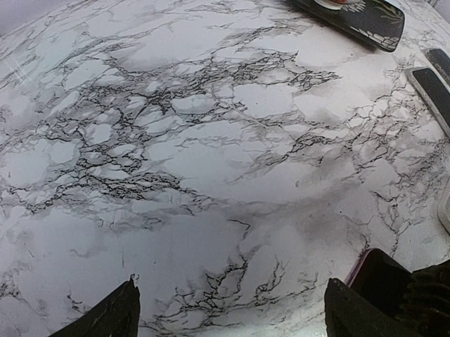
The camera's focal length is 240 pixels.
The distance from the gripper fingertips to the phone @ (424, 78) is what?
35.3 centimetres
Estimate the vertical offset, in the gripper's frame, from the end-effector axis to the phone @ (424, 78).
up 10.8 centimetres
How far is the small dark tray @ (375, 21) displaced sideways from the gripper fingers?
right 23.4 centimetres
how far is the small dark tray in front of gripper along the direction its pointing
29.2 centimetres
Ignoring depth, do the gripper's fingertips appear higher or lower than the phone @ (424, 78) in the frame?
lower
